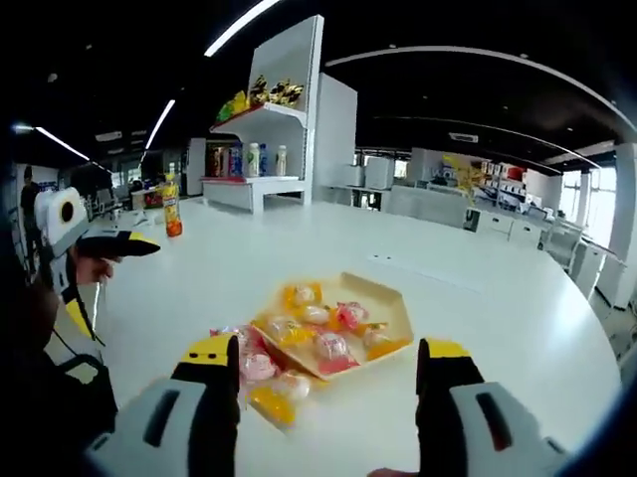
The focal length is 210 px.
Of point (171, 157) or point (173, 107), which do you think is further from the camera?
point (171, 157)

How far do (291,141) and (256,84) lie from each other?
396 millimetres

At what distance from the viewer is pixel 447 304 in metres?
0.320

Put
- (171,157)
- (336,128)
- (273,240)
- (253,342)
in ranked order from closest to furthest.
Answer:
1. (253,342)
2. (273,240)
3. (336,128)
4. (171,157)

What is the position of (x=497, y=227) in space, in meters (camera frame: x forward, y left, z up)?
(1.631, -1.729, 0.125)

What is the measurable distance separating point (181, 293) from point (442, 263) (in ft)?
1.964

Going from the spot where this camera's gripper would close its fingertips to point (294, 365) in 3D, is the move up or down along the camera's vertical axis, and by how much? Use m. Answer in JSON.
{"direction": "down", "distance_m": 0.072}

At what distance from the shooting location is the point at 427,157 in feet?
18.101

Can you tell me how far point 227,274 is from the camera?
1.300 ft

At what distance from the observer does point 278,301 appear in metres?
0.288

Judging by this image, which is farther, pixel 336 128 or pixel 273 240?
pixel 336 128

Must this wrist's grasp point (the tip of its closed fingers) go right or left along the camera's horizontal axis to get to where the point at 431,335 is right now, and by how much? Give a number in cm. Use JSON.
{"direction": "right", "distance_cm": 13.8}

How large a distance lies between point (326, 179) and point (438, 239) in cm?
241.8

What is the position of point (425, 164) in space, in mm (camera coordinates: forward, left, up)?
(5546, -2933, 2254)

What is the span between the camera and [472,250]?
58.8cm

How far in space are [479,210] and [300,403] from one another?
7.630ft

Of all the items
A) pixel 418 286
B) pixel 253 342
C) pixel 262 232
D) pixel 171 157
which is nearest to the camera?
pixel 253 342

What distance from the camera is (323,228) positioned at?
2.471 ft

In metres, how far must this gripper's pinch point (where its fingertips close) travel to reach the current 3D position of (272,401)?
0.112

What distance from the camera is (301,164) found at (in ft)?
3.631

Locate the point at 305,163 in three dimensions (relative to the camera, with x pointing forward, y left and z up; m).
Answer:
(1.101, 0.125, 0.419)

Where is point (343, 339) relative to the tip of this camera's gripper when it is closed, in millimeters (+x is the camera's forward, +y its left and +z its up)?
(89, -7, -57)

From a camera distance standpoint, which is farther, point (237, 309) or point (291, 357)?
point (237, 309)

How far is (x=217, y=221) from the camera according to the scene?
80.0 cm

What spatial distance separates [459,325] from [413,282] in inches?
5.78

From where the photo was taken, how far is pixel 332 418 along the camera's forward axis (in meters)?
0.143

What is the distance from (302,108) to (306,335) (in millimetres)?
1162
